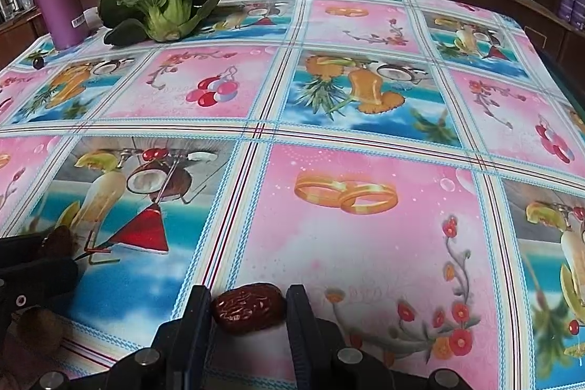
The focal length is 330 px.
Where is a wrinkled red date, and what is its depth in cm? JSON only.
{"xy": [249, 309], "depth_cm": 11.5}
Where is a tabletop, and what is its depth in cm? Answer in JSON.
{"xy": [357, 255], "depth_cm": 13.9}
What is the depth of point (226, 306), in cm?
11.7
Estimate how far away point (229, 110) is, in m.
0.217
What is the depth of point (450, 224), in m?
0.142
